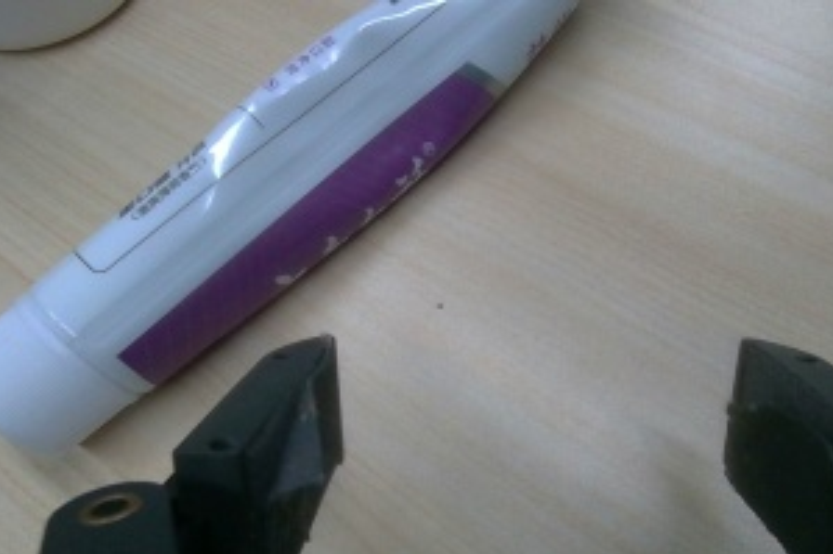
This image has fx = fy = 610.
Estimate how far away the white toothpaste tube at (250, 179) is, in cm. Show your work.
Physical size: about 3.5 cm
Edges: (212, 134), (318, 259)
Size in the image = sqrt((318 - 212)^2 + (259 - 134)^2) = 164 px
Depth = focal length * physical size / size in the image = 610 * 3.5 / 164 = 13.0 cm
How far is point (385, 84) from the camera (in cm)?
14.0
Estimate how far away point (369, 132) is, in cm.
14.0
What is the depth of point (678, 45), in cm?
17.2
